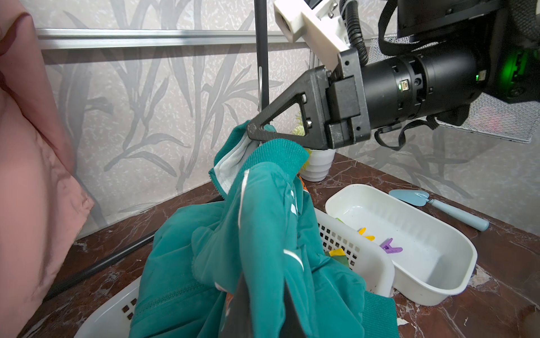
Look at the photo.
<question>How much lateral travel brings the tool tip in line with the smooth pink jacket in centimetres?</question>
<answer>left 31.7</answer>
